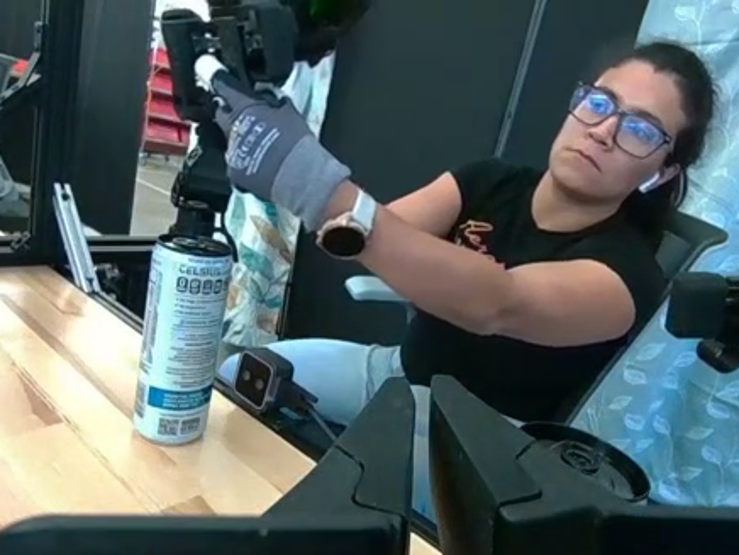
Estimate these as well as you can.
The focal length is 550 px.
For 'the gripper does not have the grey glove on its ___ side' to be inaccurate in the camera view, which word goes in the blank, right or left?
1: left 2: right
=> 1
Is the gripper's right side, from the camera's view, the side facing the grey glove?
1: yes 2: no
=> 2
